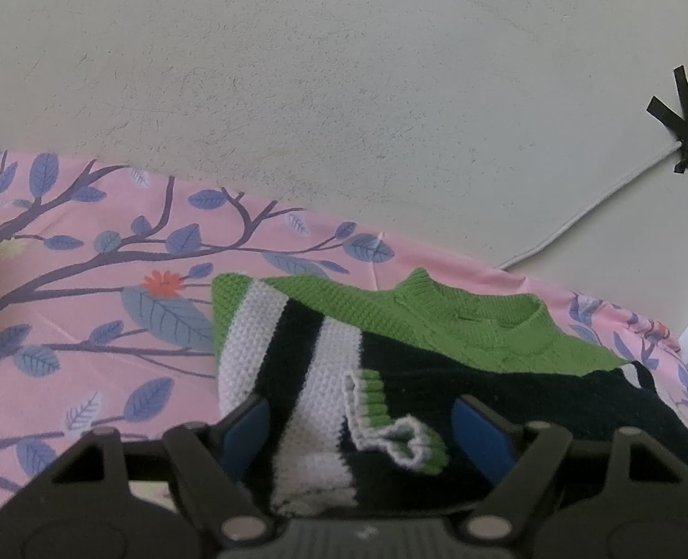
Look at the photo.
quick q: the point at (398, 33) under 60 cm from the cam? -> yes
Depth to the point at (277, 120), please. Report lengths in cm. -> 28.7 cm, roughly.
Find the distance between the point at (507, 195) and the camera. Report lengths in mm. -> Close to 338 mm.
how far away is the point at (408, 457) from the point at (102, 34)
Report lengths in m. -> My estimate is 0.331 m.
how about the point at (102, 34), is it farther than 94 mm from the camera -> yes
